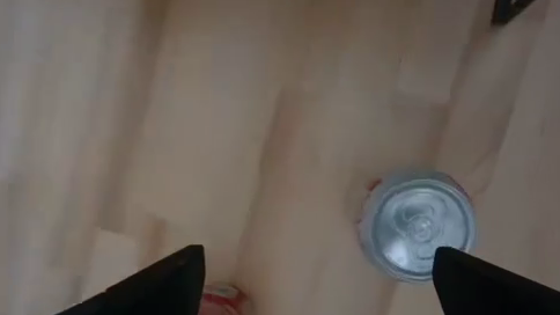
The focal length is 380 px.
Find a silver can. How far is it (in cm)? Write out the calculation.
Location: (418, 219)
Edges: (368, 256), (460, 187)
Apparent size = sqrt((460 - 368)^2 + (256 - 187)^2) = 115 px
True size ≈ 6.0 cm
Depth = focal length * true size / apparent size = 380 * 6.0 / 115 = 19.8 cm
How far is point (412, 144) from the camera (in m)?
0.31
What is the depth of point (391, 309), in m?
0.32
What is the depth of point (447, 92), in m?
0.30
